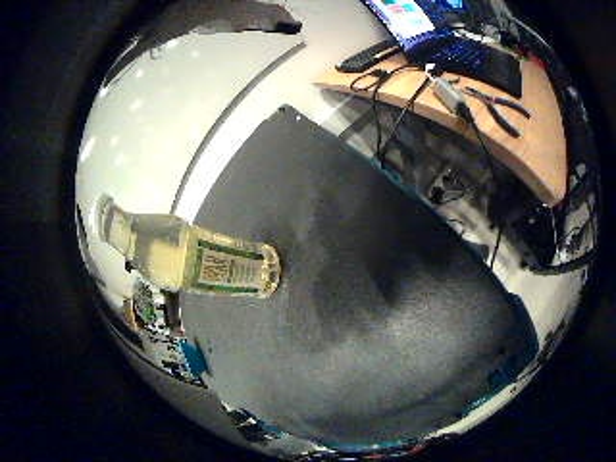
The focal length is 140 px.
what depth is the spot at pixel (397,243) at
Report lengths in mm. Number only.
115
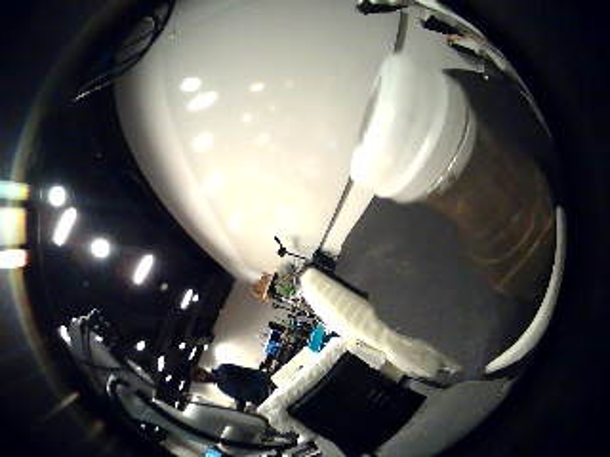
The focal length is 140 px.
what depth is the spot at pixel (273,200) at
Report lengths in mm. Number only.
1071
